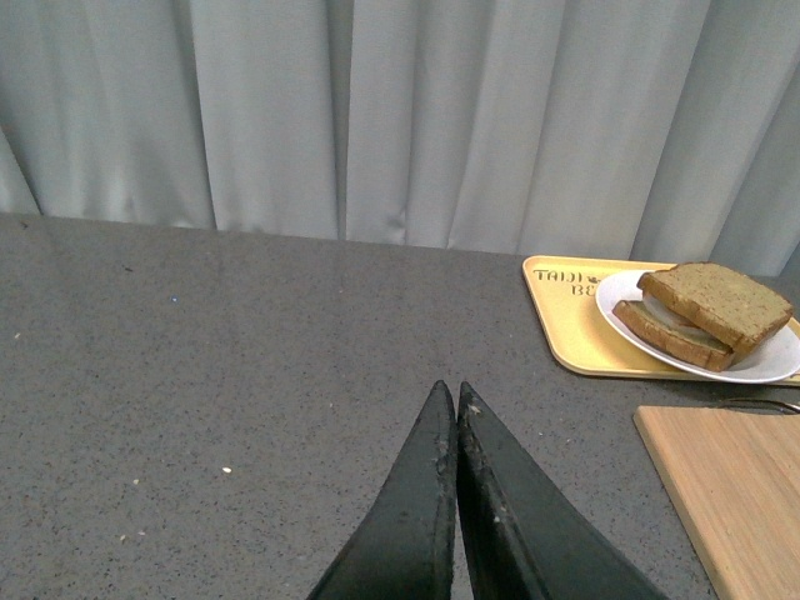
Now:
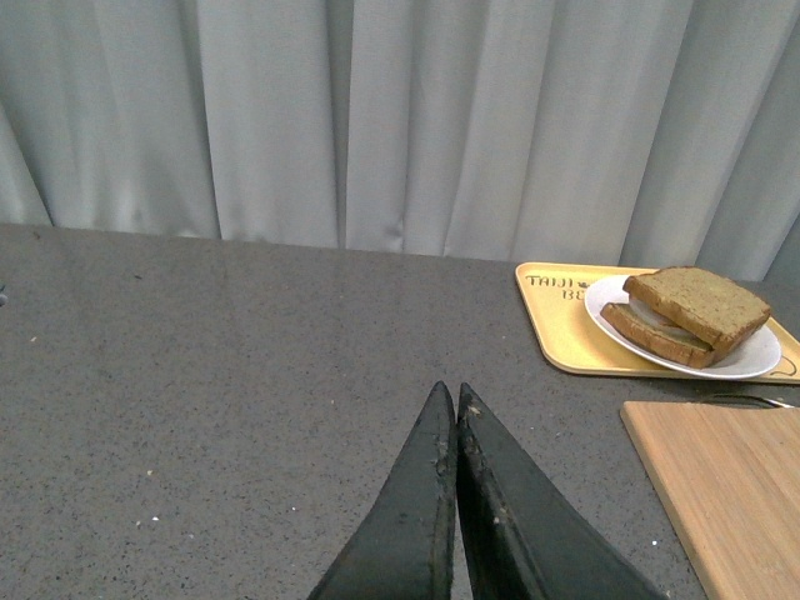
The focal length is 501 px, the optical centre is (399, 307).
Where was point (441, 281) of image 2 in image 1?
[445, 275]
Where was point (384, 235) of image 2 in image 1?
[386, 226]
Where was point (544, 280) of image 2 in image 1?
[552, 275]
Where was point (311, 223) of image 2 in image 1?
[310, 213]
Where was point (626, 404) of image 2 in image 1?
[640, 409]
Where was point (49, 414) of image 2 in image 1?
[31, 417]
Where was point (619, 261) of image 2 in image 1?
[630, 255]
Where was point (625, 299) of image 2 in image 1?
[638, 296]
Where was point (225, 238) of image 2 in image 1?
[220, 228]
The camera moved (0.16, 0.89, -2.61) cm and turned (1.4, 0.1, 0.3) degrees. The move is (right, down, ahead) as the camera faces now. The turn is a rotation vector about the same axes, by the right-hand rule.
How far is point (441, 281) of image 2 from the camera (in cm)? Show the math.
Same point in image 1: (445, 275)
Lens distortion: small
Without the rotation = (445, 275) rotated by (-1.4, -0.1, -0.3) degrees = (444, 287)
Parallax in y = 287 − 281 = 6 px, too small to triangulate
Depth ≈ 67.9 cm
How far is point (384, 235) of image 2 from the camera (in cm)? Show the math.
Same point in image 1: (386, 226)
Lens distortion: small
Without the rotation = (386, 226) rotated by (-1.4, -0.1, -0.3) degrees = (385, 239)
Parallax in y = 239 − 235 = 4 px, too small to triangulate
Depth ≈ 72.6 cm
